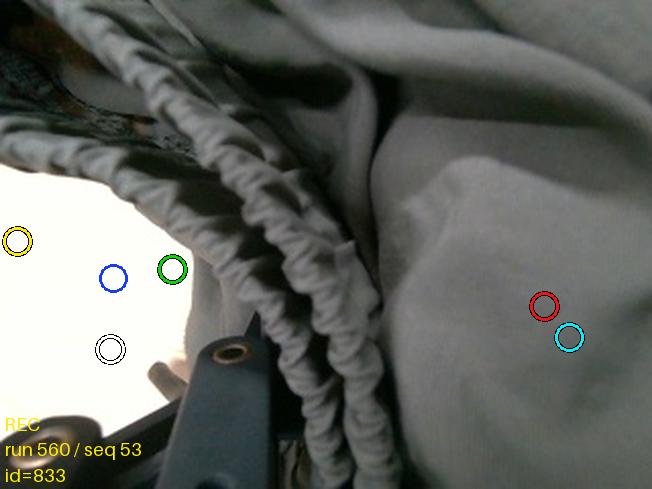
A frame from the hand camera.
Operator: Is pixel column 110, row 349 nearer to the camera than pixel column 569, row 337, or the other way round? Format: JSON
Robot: {"answer": "pixel column 569, row 337"}
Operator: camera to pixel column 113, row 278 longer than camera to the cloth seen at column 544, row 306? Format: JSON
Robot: {"answer": true}
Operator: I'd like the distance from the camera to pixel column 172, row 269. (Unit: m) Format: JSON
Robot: {"answer_m": 0.153}
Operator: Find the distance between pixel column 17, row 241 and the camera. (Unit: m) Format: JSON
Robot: {"answer_m": 0.169}
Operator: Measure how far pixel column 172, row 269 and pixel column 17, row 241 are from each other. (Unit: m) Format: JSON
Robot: {"answer_m": 0.062}
